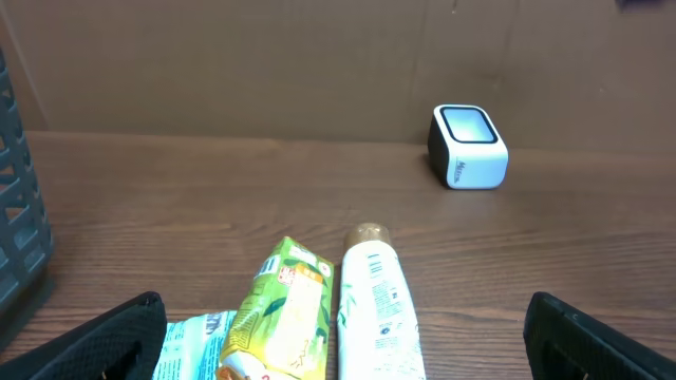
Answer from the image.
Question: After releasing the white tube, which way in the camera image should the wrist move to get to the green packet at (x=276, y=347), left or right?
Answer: left

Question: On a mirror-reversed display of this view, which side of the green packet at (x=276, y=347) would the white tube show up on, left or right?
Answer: left

